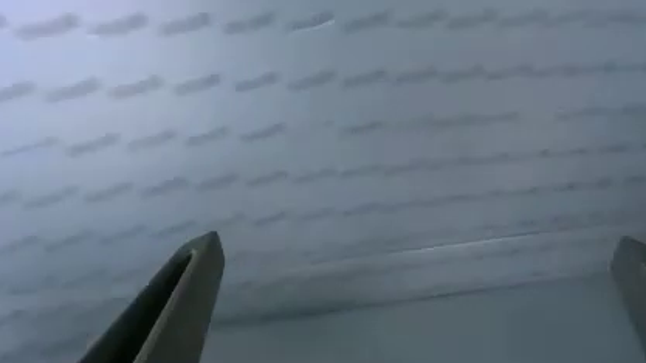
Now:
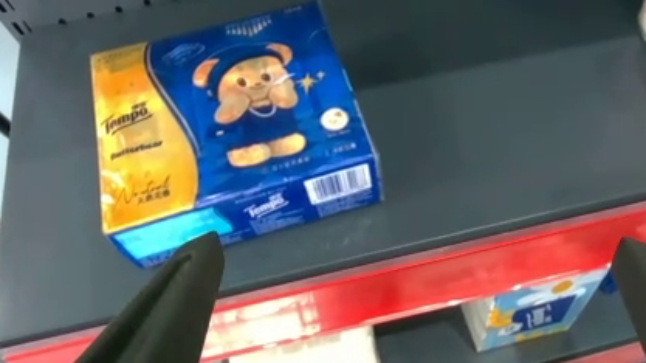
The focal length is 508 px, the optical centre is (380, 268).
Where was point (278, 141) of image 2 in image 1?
out of view
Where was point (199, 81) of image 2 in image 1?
out of view
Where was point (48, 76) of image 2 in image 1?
out of view
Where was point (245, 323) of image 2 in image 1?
out of view
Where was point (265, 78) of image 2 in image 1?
out of view
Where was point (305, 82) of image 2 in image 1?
out of view
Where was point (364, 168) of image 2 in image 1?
out of view
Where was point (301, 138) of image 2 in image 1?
out of view
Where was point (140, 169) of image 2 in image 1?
out of view
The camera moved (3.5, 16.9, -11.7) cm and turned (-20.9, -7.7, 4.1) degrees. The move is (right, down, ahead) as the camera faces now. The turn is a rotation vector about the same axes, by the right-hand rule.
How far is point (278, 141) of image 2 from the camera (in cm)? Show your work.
Same point in image 1: out of view, so can't triangulate
Estimated depth ≈ 29.3 cm
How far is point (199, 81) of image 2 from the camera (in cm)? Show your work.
Same point in image 1: out of view, so can't triangulate
Estimated depth ≈ 31.6 cm
